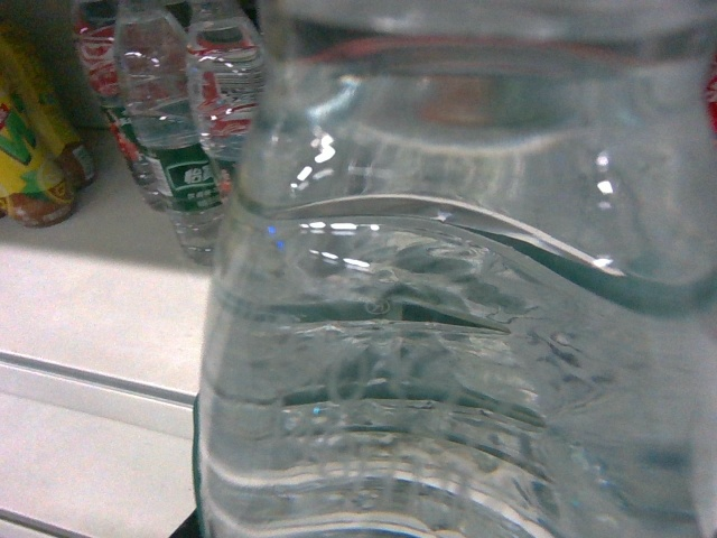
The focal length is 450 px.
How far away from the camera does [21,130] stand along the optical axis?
406 millimetres

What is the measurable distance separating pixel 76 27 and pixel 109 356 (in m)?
0.269

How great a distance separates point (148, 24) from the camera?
0.945 feet

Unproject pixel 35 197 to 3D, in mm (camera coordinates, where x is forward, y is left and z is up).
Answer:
(435, 325, 81)

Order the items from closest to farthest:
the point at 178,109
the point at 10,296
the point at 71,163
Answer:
1. the point at 178,109
2. the point at 10,296
3. the point at 71,163

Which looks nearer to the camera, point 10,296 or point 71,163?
point 10,296

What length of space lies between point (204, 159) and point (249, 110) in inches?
2.80

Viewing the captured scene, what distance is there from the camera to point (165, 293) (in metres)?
0.377

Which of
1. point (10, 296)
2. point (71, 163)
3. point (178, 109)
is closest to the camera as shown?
point (178, 109)

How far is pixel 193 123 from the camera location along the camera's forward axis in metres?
0.314

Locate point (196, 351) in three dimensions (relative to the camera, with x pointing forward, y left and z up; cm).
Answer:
(32.7, 12.5, -5.2)

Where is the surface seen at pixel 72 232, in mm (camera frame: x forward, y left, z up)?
(450, 299, 48)

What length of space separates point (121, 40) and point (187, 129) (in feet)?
0.219

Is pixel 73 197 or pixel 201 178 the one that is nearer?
pixel 201 178

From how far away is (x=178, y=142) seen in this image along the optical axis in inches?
12.61

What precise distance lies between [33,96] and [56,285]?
7.63 inches

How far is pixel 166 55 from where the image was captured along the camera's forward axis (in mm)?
294

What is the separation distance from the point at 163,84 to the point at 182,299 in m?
0.165

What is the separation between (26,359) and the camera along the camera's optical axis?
0.334 m

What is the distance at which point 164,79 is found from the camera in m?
0.299

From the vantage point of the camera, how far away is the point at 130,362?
12.71 inches

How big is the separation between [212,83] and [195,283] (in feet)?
0.571
